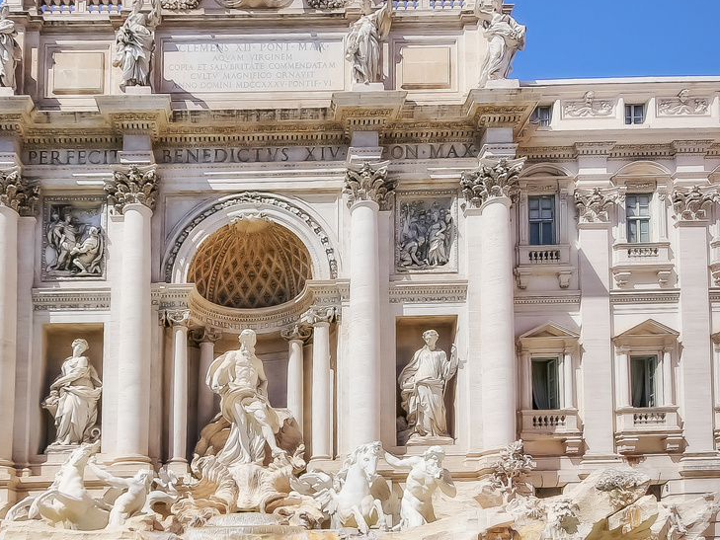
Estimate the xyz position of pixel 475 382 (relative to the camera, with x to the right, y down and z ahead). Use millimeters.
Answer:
(2582, 2556, 25240)

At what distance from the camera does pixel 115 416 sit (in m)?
24.2

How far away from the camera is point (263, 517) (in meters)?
20.8

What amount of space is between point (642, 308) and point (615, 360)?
55.8 inches

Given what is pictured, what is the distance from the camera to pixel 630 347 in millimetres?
26322

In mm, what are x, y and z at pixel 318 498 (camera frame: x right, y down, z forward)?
(-836, 4580, 21929)

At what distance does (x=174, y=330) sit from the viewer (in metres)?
25.1

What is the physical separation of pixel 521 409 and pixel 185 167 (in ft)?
31.7

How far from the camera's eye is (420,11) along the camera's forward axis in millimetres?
26977

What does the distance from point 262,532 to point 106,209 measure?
32.2 ft

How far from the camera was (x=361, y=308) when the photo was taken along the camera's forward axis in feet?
81.5

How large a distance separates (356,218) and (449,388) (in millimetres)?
4518

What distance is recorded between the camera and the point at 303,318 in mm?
25899

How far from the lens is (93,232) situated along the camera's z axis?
25.5m

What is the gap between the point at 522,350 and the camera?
85.7 ft

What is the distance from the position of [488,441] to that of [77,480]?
9235mm

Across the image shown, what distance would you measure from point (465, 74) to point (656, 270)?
6.44 metres

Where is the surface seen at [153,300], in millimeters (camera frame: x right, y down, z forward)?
(-4770, 705, 24985)
